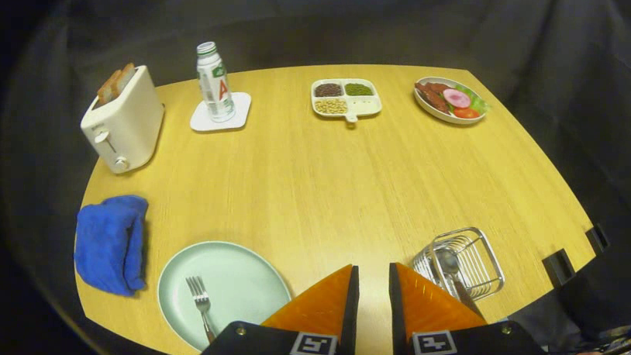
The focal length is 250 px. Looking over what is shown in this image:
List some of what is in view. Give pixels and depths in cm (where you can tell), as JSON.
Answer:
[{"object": "pale green plate", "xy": [239, 275], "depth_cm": 30.5}, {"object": "blue cloth", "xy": [109, 242]}, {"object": "metal fork", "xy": [200, 305], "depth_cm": 27.4}, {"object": "wire cutlery holder", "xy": [475, 260]}, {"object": "white toaster", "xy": [124, 116]}, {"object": "bottle", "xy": [215, 82], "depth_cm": 44.2}]

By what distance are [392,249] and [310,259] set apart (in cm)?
11.6

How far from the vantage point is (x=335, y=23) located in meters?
0.562

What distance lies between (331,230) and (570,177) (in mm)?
833

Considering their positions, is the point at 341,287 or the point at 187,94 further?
the point at 187,94

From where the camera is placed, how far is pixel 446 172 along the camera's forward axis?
16.64 inches

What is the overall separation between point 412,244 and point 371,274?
80 millimetres

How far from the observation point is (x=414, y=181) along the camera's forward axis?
41.2cm

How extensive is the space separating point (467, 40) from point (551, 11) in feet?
1.223

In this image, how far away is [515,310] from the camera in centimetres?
23.2

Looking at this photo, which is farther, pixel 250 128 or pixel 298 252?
pixel 250 128

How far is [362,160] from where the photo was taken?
1.466ft

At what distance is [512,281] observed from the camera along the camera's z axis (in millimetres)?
265

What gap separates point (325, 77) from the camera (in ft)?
2.138

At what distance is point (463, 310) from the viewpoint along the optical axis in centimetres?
7.9

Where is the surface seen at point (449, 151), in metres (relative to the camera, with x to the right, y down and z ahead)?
(0.267, -0.060, 0.458)

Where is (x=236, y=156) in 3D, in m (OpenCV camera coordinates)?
(-0.148, -0.043, 0.459)

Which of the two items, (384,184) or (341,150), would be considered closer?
(384,184)
